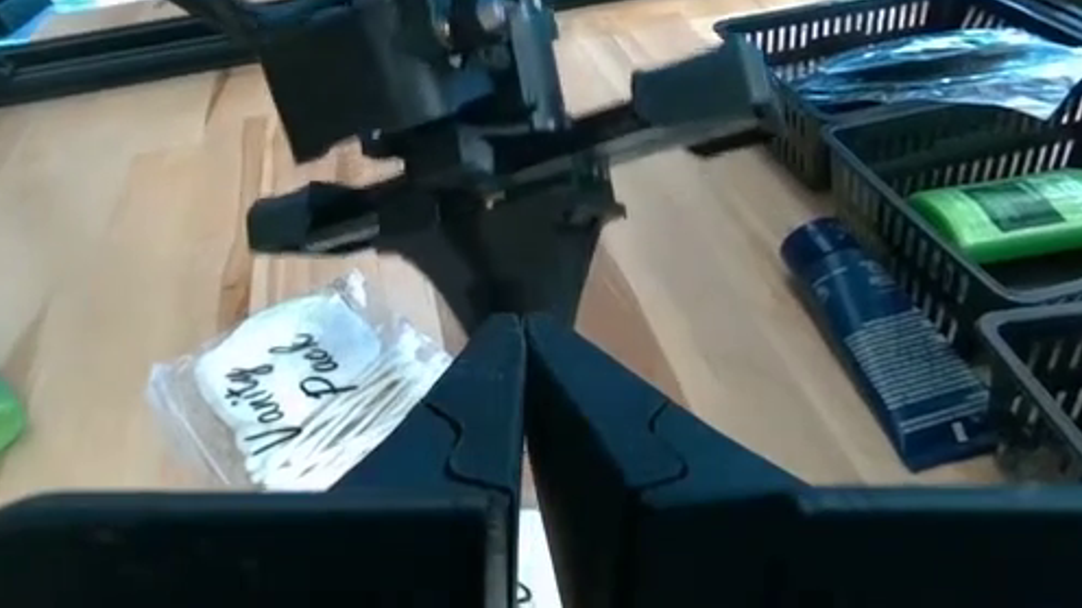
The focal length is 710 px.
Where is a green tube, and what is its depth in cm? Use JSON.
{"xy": [1056, 212], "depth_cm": 29.1}
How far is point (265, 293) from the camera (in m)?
0.342
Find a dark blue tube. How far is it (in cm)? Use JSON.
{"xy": [921, 388], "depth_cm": 25.0}
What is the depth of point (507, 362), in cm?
8.5
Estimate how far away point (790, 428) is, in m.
0.256
